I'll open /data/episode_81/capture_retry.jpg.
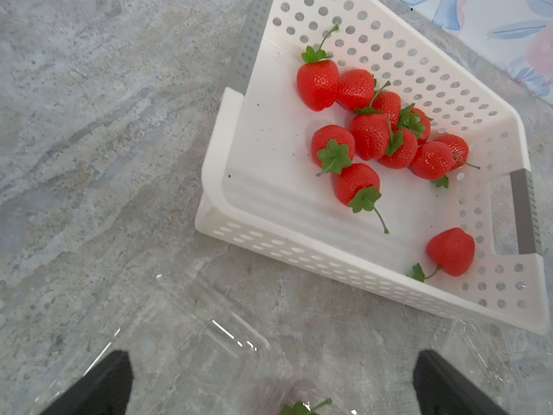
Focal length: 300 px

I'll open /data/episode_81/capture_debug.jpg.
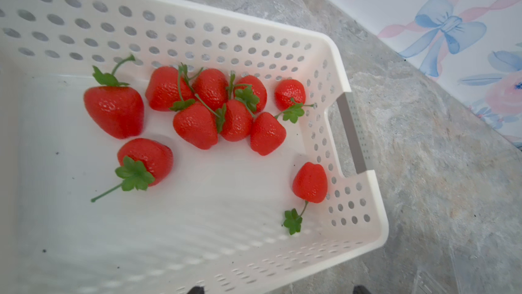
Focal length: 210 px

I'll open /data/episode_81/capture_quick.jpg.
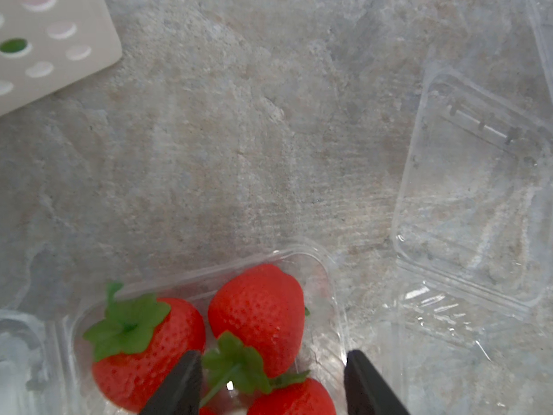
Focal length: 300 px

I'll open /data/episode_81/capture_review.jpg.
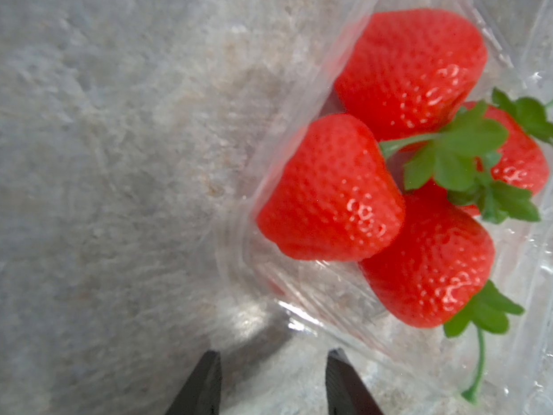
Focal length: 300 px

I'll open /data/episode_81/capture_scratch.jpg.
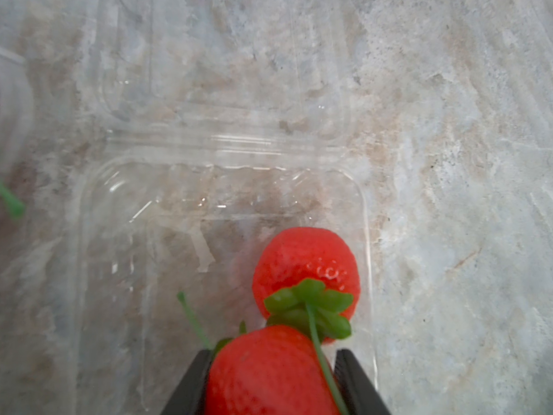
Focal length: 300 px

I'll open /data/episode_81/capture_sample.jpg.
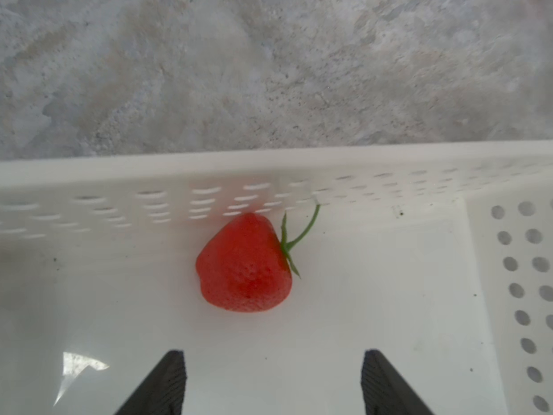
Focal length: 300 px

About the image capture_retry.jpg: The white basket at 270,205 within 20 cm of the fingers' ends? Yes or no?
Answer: yes
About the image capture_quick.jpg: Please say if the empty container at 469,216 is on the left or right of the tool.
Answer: Right!
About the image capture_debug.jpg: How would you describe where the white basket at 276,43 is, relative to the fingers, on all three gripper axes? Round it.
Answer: Looks like 0 cm left, 11 cm up and 18 cm forward.
